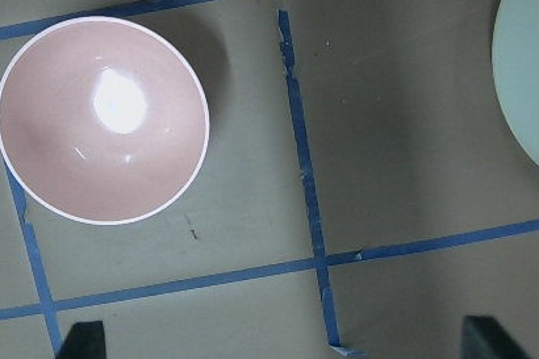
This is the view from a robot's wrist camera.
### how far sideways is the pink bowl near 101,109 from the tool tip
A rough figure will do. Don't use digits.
Left five inches

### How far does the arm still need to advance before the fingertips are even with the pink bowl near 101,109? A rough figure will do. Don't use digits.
Thirteen inches

